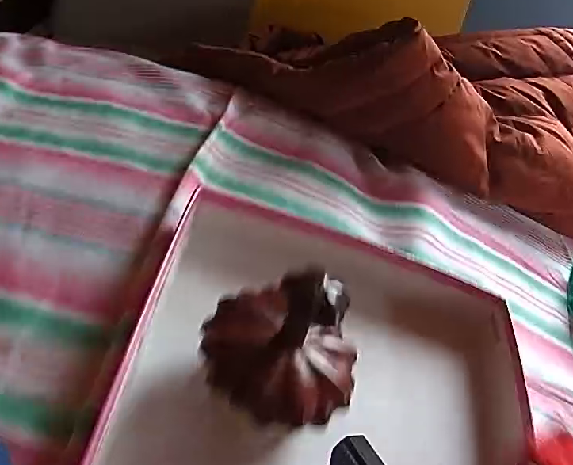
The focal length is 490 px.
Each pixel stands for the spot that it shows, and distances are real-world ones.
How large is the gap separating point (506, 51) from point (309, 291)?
24.11 inches

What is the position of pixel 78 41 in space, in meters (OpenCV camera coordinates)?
(-0.388, -0.396, 0.855)

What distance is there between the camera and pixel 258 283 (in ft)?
0.810

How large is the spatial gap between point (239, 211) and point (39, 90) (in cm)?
20.3

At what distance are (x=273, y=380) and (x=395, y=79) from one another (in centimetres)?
27.2

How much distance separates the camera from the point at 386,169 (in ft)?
1.270

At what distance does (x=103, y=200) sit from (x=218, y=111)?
0.449 feet

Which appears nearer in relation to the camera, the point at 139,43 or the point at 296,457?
the point at 296,457

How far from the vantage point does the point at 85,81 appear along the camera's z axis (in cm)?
35.1

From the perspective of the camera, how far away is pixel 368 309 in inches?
10.20

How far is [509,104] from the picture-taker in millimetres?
510

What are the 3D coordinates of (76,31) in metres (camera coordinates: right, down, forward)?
(-0.387, -0.415, 0.843)

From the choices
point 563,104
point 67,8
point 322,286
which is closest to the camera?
point 322,286

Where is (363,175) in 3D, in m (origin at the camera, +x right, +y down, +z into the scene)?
(0.061, -0.045, 0.377)

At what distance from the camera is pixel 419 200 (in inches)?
14.26

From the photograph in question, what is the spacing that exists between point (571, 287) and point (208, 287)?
33.2 centimetres

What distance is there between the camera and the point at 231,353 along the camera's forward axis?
0.171 metres

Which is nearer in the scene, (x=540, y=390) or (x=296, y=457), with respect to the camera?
(x=296, y=457)

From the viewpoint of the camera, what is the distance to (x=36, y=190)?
0.250 metres

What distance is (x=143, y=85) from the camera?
1.200ft

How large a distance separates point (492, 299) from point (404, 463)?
0.112m

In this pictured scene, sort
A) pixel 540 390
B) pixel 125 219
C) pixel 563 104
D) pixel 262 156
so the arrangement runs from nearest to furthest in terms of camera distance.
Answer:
pixel 125 219 → pixel 540 390 → pixel 262 156 → pixel 563 104
